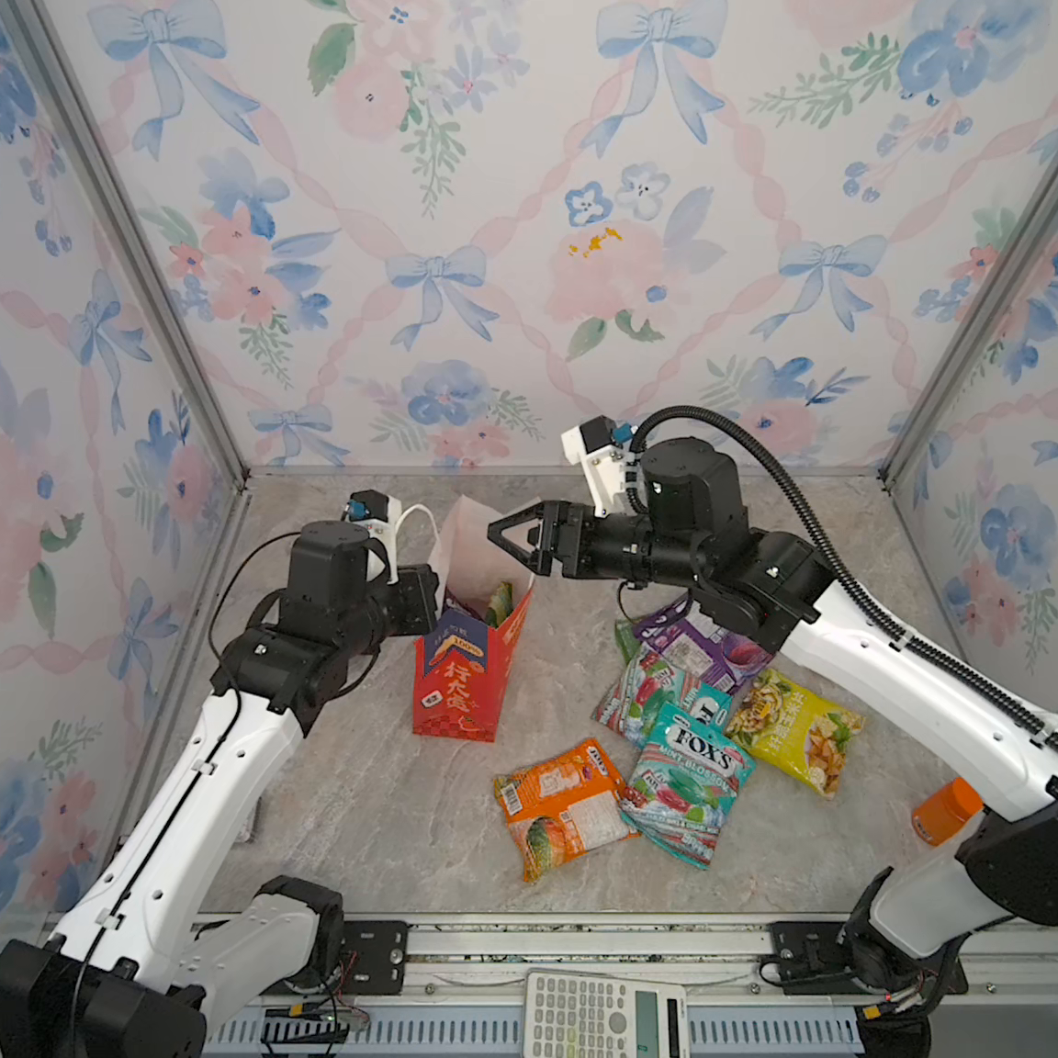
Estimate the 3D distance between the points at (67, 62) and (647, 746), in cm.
105.6
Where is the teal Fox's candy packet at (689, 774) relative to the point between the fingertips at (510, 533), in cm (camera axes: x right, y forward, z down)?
21.8, 18.0, 29.8
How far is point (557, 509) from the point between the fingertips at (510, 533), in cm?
10.0
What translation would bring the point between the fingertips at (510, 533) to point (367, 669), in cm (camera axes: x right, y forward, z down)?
-13.9, -0.3, 13.4
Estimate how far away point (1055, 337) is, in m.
0.897
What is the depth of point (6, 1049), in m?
0.395
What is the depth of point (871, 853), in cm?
82.9
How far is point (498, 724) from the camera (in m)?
0.931
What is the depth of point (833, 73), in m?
0.800
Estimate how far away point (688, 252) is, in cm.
95.6
